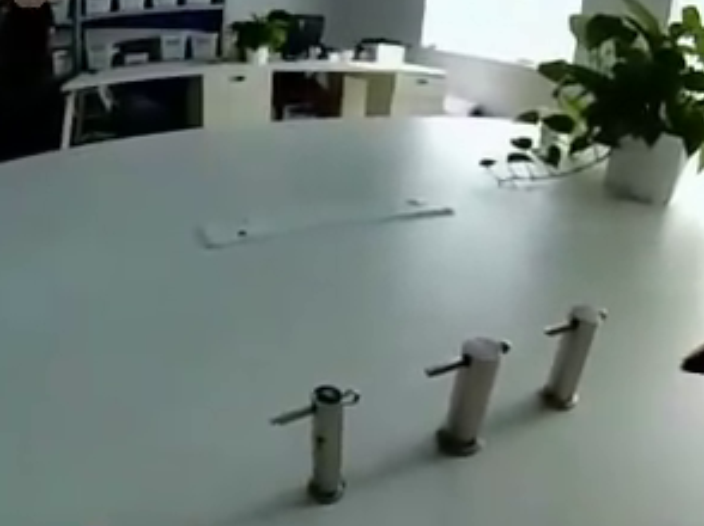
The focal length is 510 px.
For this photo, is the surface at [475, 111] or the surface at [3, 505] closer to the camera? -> surface at [3, 505]
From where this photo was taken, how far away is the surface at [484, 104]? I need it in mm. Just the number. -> 3774
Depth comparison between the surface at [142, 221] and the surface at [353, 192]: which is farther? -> surface at [353, 192]
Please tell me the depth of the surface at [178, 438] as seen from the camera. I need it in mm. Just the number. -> 254
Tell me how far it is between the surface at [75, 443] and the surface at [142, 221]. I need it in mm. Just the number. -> 342
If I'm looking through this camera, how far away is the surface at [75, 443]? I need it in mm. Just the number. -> 241
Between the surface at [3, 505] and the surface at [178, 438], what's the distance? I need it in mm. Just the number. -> 109
